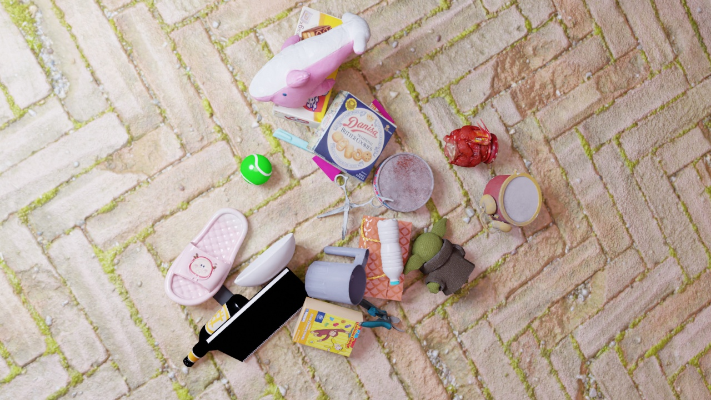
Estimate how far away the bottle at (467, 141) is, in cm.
113.1
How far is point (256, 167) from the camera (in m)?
1.030
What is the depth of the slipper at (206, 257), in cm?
104.0
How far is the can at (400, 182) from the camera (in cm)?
112.8
